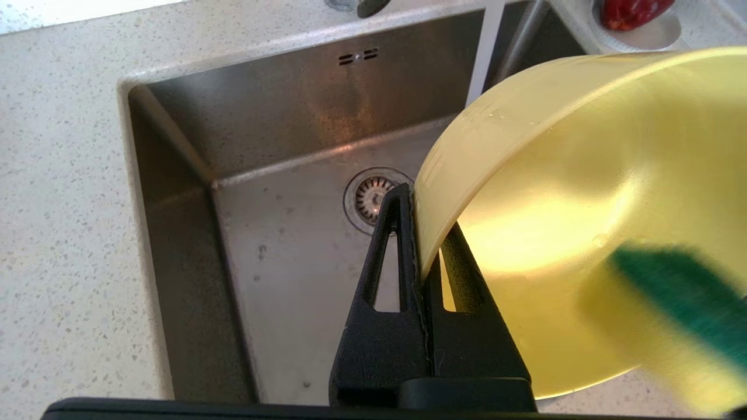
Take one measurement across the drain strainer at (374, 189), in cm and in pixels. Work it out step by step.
Real span ~ 10.6 cm
Endpoints: (350, 221), (392, 168)
Span in pixels = sqrt((392 - 350)**2 + (221 - 168)**2) = 68 px
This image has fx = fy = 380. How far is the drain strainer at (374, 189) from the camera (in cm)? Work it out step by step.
Distance from the camera = focal length * real span / span in pixels = 380 * 10.6 / 68 = 59.2 cm
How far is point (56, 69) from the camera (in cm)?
36.8
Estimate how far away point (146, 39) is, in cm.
39.0
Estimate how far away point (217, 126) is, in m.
0.461
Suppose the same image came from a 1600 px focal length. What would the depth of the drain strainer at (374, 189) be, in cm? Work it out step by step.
Distance from the camera = focal length * real span / span in pixels = 1600 * 10.6 / 68 = 249.4 cm
